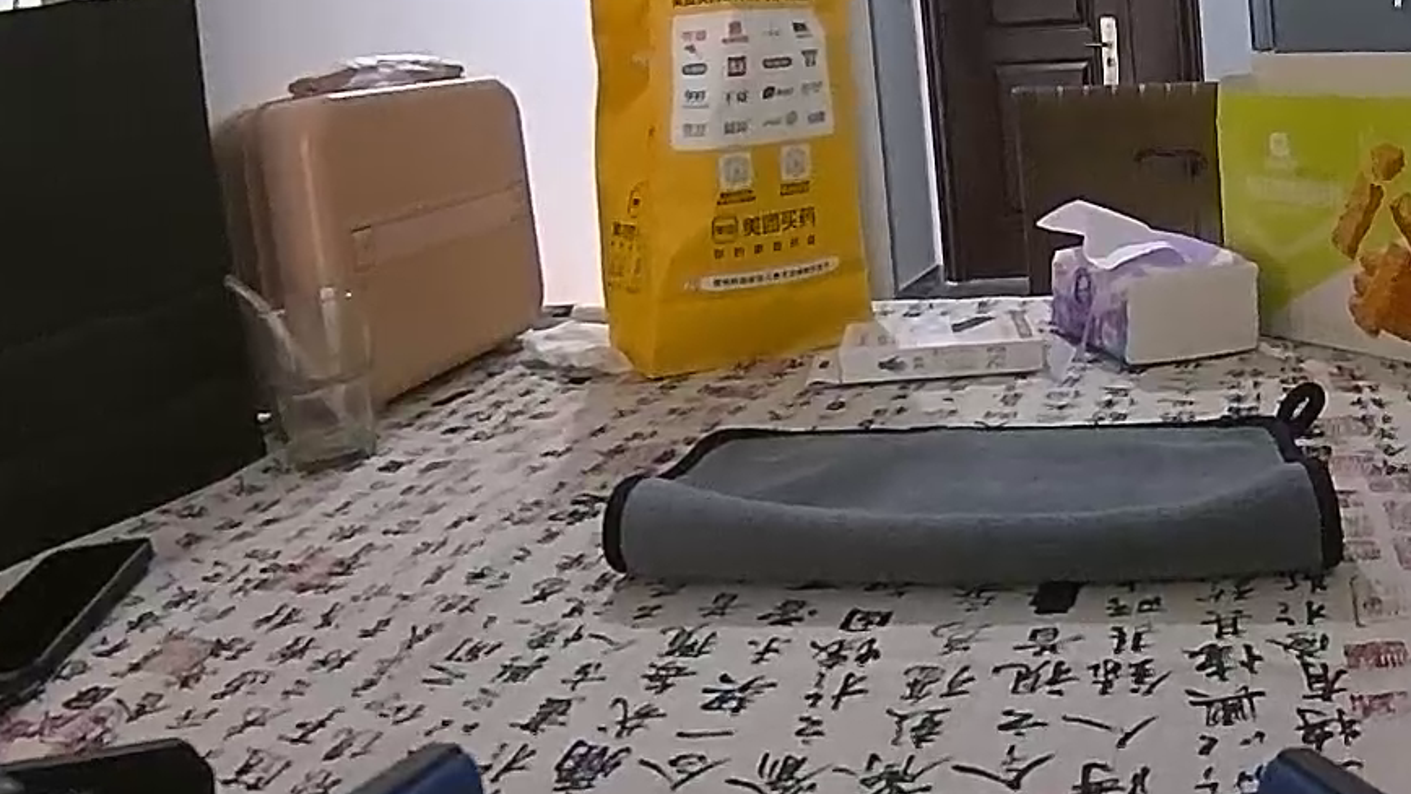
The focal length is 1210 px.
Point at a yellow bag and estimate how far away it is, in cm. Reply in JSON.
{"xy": [730, 212], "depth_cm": 81.6}
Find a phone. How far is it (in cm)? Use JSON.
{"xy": [72, 588], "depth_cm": 51.0}
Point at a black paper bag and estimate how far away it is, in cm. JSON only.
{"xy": [18, 191], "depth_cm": 55.7}
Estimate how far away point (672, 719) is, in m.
0.385
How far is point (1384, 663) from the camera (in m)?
0.373
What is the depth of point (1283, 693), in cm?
36.2
